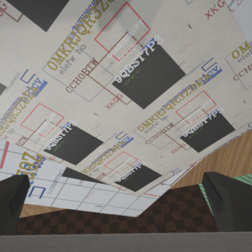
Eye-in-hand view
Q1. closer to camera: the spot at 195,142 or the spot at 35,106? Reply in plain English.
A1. Pretty sure it's the spot at 35,106.

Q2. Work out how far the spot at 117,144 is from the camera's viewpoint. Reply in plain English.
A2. Roughly 228 mm.

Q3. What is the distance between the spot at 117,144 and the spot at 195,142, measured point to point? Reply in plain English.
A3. Best guess: 91 mm.

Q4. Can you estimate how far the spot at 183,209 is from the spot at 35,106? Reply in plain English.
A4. I'd say 569 mm.

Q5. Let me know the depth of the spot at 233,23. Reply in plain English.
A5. Somewhere near 159 mm.

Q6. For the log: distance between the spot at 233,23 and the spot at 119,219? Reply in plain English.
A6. About 586 mm, straight-line.

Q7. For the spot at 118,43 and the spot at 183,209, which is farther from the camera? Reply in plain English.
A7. That would be the spot at 183,209.

